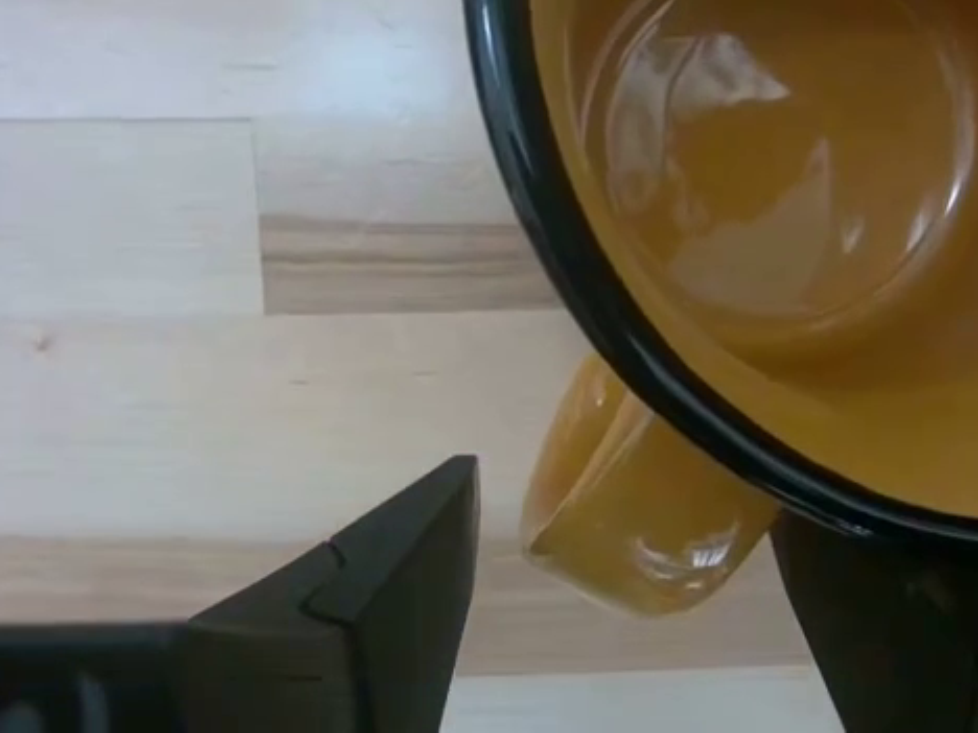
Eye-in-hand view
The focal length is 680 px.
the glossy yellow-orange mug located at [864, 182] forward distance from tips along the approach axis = 2 in.
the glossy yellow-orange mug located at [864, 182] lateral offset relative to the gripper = Right: 2 in.
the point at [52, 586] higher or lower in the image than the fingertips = Lower.
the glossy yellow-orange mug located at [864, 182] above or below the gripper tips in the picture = Above.
